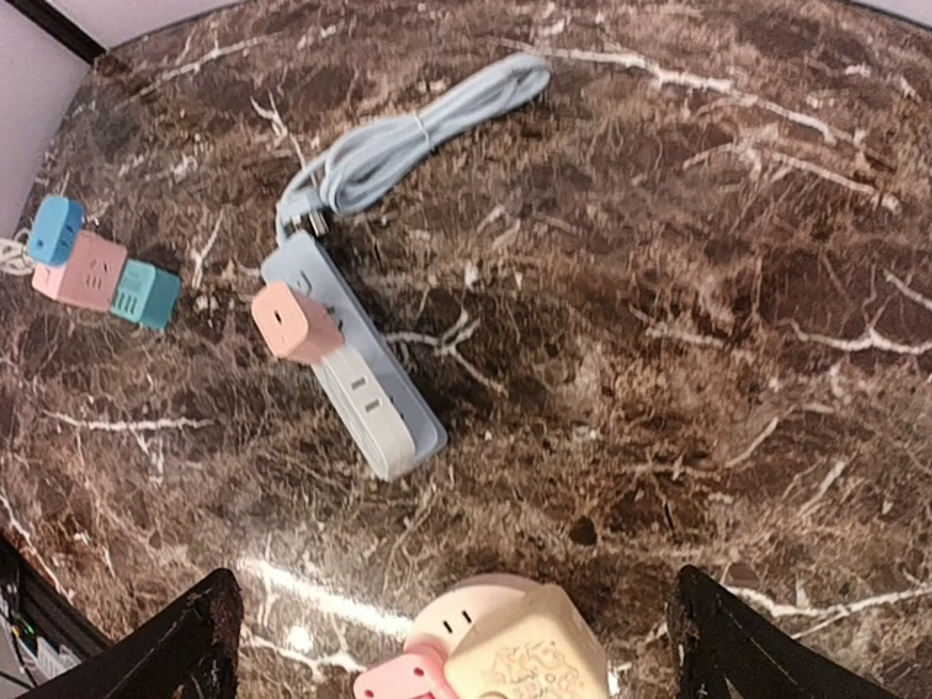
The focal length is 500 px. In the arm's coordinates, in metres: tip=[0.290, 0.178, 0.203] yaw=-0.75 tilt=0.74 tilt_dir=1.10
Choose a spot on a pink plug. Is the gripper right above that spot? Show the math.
Pink plug: pixel (85, 283)
Spot straight below the gripper: (537, 522)
Offset right in the picture ≈ -0.346 m
Offset up in the picture ≈ 0.169 m
Picture right, in the arm's axes = (cos(yaw), sin(yaw)) = (cos(-0.75), sin(-0.75)) = (0.732, -0.682)
Picture up, in the arm's axes = (-sin(yaw), cos(yaw)) = (0.682, 0.732)
Move = offset right × picture right + offset up × picture up = -0.346 × (0.732, -0.682) + 0.169 × (0.682, 0.732) = (-0.138, 0.360) m
Goal = tip + move = (0.290, 0.178) + (-0.138, 0.360) = (0.152, 0.538) m
Length of the move = √((-0.138)² + 0.360²) = 0.386 m
Lined up (within 0.02 m)? 0.386 ≥ 0.02, so no
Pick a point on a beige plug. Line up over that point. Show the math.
Beige plug: pixel (535, 648)
Spot straight below the gripper: (537, 522)
Offset right in the picture ≈ 0.007 m
Offset up in the picture ≈ -0.046 m
Picture right, in the arm's axes = (cos(yaw), sin(yaw)) = (cos(-0.75), sin(-0.75)) = (0.732, -0.682)
Picture up, in the arm's axes = (-sin(yaw), cos(yaw)) = (0.682, 0.732)
Move = offset right × picture right + offset up × picture up = 0.007 × (0.732, -0.682) + (-0.046) × (0.682, 0.732) = (-0.026, -0.038) m
Goal = tip + move = (0.290, 0.178) + (-0.026, -0.038) = (0.264, 0.140) m
Length of the move = √((-0.026)² + (-0.038)²) = 0.046 m
Already lined up (within 0.02 m)? 0.046 ≥ 0.02, so no
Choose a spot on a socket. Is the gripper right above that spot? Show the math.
Socket: pixel (299, 262)
Spot straight below the gripper: (537, 522)
Offset right in the picture ≈ -0.145 m
Offset up in the picture ≈ 0.164 m
Picture right, in the arm's axes = (cos(yaw), sin(yaw)) = (cos(-0.75), sin(-0.75)) = (0.732, -0.682)
Picture up, in the arm's axes = (-sin(yaw), cos(yaw)) = (0.682, 0.732)
Move = offset right × picture right + offset up × picture up = -0.145 × (0.732, -0.682) + 0.164 × (0.682, 0.732) = (0.006, 0.219) m
Goal = tip + move = (0.290, 0.178) + (0.006, 0.219) = (0.296, 0.397) m
Length of the move = √(0.006² + 0.219²) = 0.219 m
Lined up (within 0.02 m)? 0.219 ≥ 0.02, so no
